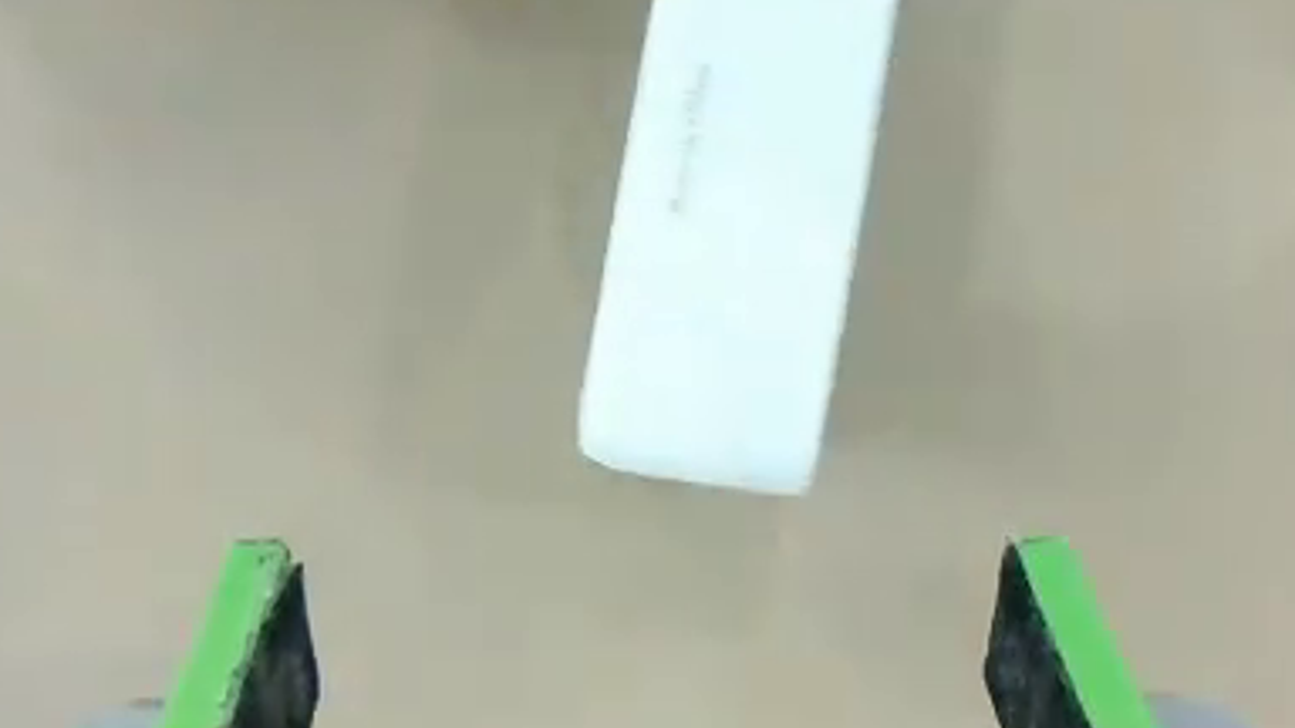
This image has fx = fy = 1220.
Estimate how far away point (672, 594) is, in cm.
30.5
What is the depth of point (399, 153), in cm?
31.1
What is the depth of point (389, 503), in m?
0.31
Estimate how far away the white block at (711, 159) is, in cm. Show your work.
Physical span: about 4.7 cm
Opposite edges: (629, 145), (865, 186)
Apparent span = sqrt((865 - 629)^2 + (186 - 145)^2) = 240 px
Distance from the camera = focal length * physical span / apparent span = 1220 * 4.7 / 240 = 23.9 cm
